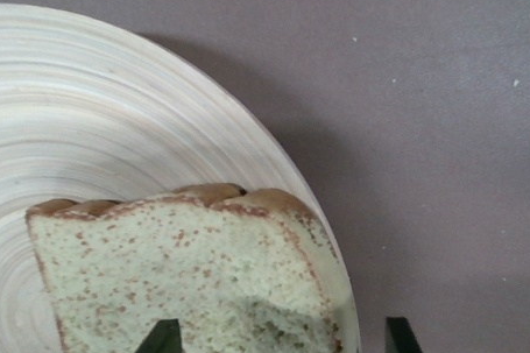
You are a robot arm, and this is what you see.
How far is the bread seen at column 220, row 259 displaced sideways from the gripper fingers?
Left 2.5 cm.
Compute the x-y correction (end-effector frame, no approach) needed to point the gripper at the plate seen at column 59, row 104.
Left 9.9 cm, up 8.5 cm.
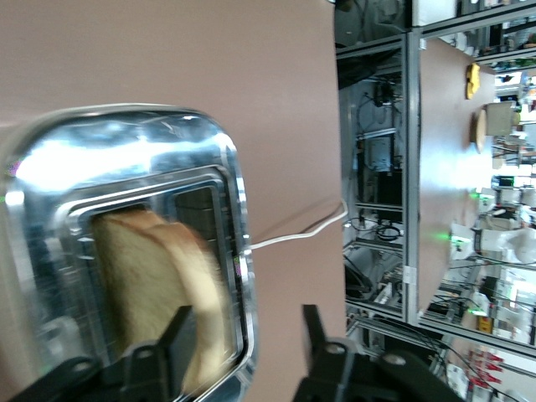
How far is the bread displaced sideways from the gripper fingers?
Left 4.7 cm.
